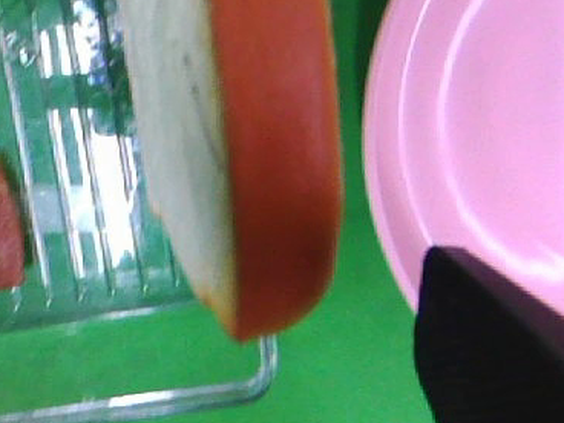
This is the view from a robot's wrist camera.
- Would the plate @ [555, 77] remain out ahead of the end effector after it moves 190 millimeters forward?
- No.
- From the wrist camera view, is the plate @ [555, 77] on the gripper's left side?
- No.
